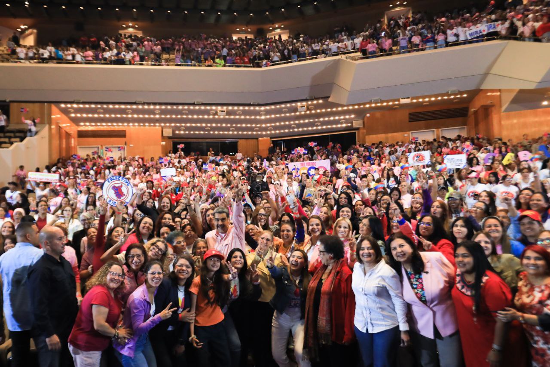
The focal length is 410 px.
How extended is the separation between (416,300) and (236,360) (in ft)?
5.90

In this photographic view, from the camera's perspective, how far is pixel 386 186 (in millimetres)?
8938

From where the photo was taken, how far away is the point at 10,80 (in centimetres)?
1652

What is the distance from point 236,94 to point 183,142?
7.30 metres

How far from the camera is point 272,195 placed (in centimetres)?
702

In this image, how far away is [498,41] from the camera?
14.0 m

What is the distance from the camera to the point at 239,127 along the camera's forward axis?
75.2 ft

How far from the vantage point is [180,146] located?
1895cm

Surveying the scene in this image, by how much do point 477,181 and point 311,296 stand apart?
14.2ft

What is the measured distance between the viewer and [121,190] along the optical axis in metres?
5.96

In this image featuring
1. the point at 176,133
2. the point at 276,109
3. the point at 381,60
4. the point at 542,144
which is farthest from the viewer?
the point at 176,133

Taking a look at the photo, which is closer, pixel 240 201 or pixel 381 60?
pixel 240 201

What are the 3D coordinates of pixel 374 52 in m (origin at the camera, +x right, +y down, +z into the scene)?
(3.87, -5.12, 15.95)

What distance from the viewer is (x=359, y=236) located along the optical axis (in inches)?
157

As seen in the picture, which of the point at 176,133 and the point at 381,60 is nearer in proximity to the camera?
the point at 381,60

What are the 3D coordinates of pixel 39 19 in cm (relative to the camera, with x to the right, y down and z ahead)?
(-1258, -875, 2181)

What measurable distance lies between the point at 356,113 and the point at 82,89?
12.7 meters

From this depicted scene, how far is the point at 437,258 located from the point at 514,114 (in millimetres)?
14916

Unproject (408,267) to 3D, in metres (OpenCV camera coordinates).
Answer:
(1.12, 0.71, 3.43)

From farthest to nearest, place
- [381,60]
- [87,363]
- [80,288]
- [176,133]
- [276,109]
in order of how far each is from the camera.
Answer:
[176,133] > [276,109] > [381,60] > [80,288] > [87,363]

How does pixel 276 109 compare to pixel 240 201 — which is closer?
pixel 240 201

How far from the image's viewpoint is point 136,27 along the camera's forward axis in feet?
76.8

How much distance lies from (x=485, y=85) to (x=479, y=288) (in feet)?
46.9
